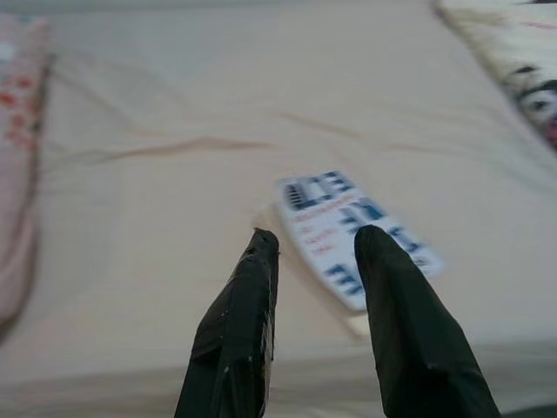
**Find the real distance, not the image one, between the surface at (506, 348) and the surface at (98, 184). [centimetres]**
55.9cm

**How far is the surface at (96, 182) away from the surface at (322, 325) (centimetres)?**
38.2cm

**Between the surface at (368, 16) and the surface at (98, 184), which is at greater depth?**
The surface at (368, 16)

**Can you tell if the surface at (506, 348) is closer to the camera than the surface at (257, 205)?**
Yes

**How far off is the surface at (137, 305) from whoever took this picture (centimetres)?**
40.8cm

**Estimate how far the surface at (257, 205) lies from the surface at (137, 305) in the physical scene. [centimetres]**
19.3cm

